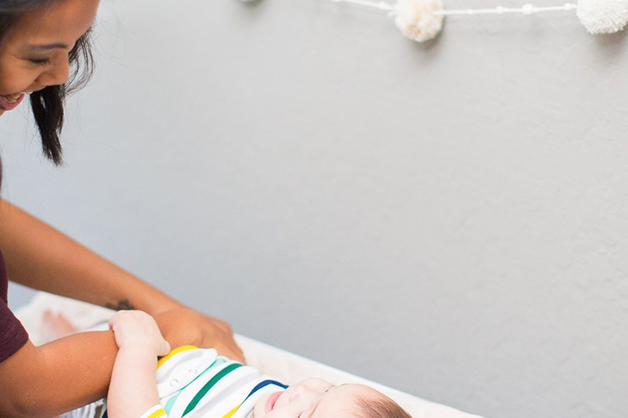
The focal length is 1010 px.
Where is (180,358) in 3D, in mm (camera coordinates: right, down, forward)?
(-185, 207, 1401)

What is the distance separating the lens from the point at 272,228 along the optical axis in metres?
1.91

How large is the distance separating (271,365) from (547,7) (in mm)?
669

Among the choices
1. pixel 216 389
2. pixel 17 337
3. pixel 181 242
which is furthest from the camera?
pixel 181 242

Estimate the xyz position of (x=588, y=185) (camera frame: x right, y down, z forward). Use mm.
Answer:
(396, -34, 1451)

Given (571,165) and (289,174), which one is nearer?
(571,165)

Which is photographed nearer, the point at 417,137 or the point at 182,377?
the point at 182,377

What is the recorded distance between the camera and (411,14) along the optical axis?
5.16ft

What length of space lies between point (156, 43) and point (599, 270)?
1.01m

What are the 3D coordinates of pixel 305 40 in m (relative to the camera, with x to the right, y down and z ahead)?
(-0.01, -0.29, 1.79)

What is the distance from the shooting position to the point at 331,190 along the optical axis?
1.80 meters

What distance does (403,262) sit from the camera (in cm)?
172

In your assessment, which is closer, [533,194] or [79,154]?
[533,194]

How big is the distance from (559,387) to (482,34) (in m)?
0.55

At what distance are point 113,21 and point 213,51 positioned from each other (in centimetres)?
29

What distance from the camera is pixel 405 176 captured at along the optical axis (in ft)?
5.54

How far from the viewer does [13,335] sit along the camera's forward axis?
1084mm

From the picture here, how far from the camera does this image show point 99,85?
2136mm

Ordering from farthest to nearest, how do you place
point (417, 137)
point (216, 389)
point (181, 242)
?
point (181, 242)
point (417, 137)
point (216, 389)

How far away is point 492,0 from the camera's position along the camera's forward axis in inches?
60.1

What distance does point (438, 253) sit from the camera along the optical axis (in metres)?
1.66

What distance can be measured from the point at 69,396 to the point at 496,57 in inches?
31.3

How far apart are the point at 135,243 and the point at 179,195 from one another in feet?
0.58
